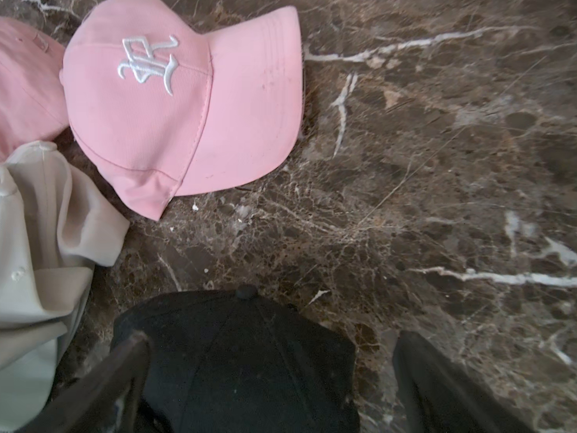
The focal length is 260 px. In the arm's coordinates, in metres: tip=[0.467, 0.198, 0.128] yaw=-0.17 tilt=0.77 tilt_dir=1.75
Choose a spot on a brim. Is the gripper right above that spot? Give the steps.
Brim: pixel (250, 131)
Where the gripper would land: (321, 307)
Gap right in the image ≈ -0.048 m
Gap up in the image ≈ 0.127 m
Image right, in the arm's axes = (cos(yaw), sin(yaw)) = (cos(-0.17), sin(-0.17)) = (0.986, -0.169)
Image up, in the arm's axes = (-sin(yaw), cos(yaw)) = (0.169, 0.986)
Move = gap right × image right + gap up × image up = -0.048 × (0.986, -0.169) + 0.127 × (0.169, 0.986) = (-0.026, 0.133) m
Goal = tip + move = (0.467, 0.198) + (-0.026, 0.133) = (0.441, 0.331) m
Length of the move = √((-0.026)² + 0.133²) = 0.136 m
Lined up (within 0.02 m)? 0.136 ≥ 0.02, so no
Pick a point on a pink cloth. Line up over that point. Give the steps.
Pink cloth: pixel (185, 105)
Where the gripper would land: (321, 307)
Gap right in the image ≈ -0.095 m
Gap up in the image ≈ 0.144 m
Image right, in the arm's axes = (cos(yaw), sin(yaw)) = (cos(-0.17), sin(-0.17)) = (0.986, -0.169)
Image up, in the arm's axes = (-sin(yaw), cos(yaw)) = (0.169, 0.986)
Move = gap right × image right + gap up × image up = -0.095 × (0.986, -0.169) + 0.144 × (0.169, 0.986) = (-0.069, 0.158) m
Goal = tip + move = (0.467, 0.198) + (-0.069, 0.158) = (0.398, 0.356) m
Length of the move = √((-0.069)² + 0.158²) = 0.172 m
Lined up to begin with (within 0.02 m)? 0.172 ≥ 0.02, so no
